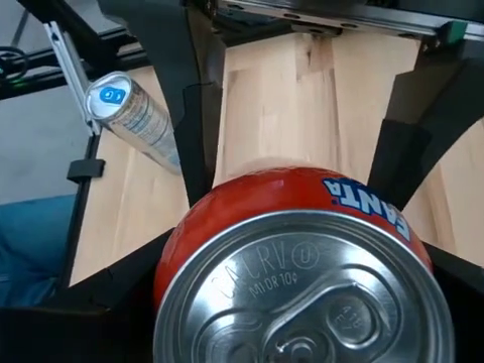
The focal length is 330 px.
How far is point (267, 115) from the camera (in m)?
0.390
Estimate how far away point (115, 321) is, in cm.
6.1
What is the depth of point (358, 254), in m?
0.065
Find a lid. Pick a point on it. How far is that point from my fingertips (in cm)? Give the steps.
Where the fingertips would meet: pixel (286, 239), depth: about 10.9 cm
Lid: pixel (304, 288), depth: about 6.4 cm
Ahead = object depth - fingertip depth = 6.4 - 10.9 = -4.5 cm
Right of the fingertips: about -0.1 cm
Down from the fingertips: about 0.2 cm
Total distance = sqrt(ahead^2 + right^2 + down^2) = sqrt((-4.5)^2 + (-0.1)^2 + 0.2^2) = 4.5 cm
